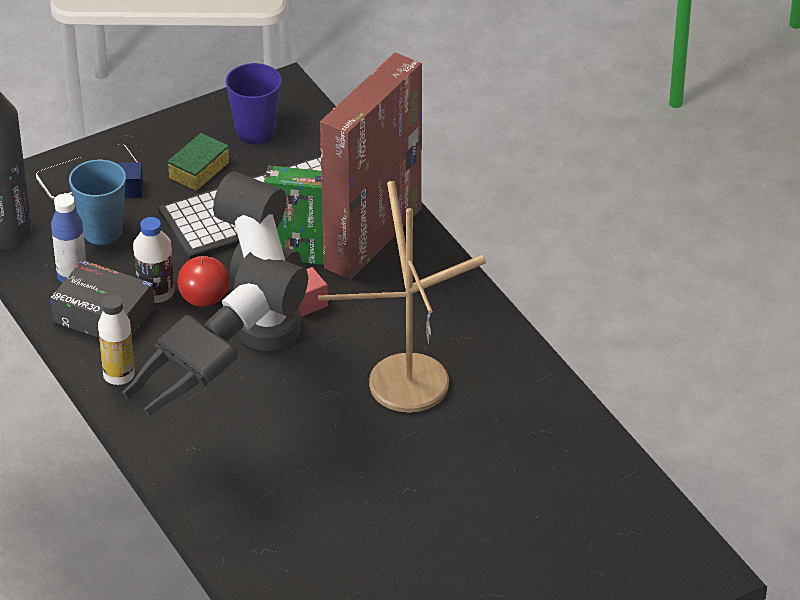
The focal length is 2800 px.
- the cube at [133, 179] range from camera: 14.6 feet
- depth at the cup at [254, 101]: 14.7 feet
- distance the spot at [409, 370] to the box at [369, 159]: 1.1 feet
